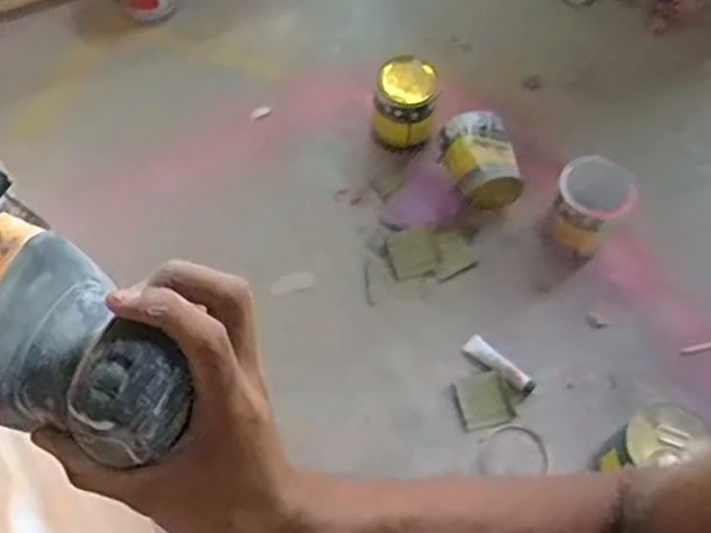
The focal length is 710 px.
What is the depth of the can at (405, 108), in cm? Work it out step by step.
Edge pixels: (409, 55), (398, 151)
Actual size ≈ 24.5 cm
Size in the image = √((409 − 398)² + (151 − 55)²) = 97 px
Distance = focal length × actual size / size in the image = 710 × 24.5 / 97 = 179.3 cm
